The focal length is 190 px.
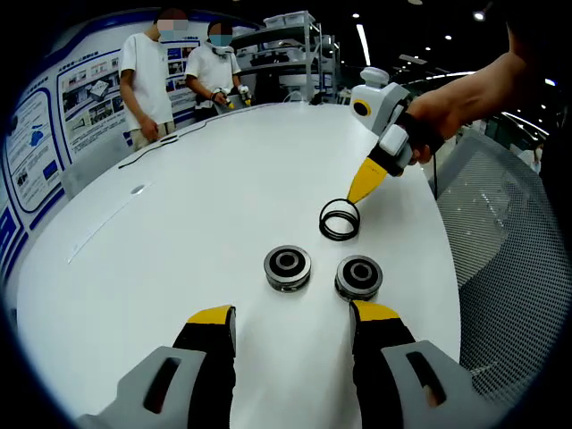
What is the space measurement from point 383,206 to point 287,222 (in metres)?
0.140

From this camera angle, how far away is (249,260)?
0.188m

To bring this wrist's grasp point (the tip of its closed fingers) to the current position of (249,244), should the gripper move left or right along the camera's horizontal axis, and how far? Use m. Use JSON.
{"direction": "left", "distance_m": 0.048}

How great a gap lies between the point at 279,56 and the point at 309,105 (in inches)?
49.07

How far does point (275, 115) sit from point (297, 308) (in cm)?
92.1

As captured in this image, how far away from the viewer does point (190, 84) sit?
99.6 cm

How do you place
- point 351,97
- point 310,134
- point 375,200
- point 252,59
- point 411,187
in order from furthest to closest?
point 252,59 → point 310,134 → point 411,187 → point 375,200 → point 351,97

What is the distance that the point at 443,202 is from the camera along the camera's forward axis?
0.269 m

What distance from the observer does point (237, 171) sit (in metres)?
0.352

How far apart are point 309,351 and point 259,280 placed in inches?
3.17

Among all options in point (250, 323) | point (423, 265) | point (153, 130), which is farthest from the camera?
point (153, 130)

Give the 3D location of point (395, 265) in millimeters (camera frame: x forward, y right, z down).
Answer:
(172, 110, 49)

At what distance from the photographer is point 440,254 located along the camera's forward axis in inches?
6.85

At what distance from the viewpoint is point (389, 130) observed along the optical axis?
0.164 m

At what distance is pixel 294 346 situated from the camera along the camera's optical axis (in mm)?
121

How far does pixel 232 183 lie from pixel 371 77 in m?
0.275

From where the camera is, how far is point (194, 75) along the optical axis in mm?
947

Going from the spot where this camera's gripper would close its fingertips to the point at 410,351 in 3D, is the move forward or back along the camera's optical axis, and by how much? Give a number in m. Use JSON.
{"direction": "back", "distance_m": 0.064}

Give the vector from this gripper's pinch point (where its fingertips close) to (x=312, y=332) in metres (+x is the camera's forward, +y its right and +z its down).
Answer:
(0.015, 0.014, 0.030)

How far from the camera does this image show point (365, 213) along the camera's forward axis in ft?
0.785

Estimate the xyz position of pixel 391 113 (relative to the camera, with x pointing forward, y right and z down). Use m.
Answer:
(0.183, 0.125, -0.131)

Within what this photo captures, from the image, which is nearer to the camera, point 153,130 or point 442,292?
point 442,292

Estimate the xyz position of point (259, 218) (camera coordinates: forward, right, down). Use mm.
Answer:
(238, -38, -1)

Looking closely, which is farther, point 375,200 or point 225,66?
point 225,66

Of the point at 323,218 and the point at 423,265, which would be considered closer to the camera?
the point at 423,265

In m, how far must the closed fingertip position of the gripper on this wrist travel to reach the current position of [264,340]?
0.044

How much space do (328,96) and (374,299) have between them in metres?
3.834
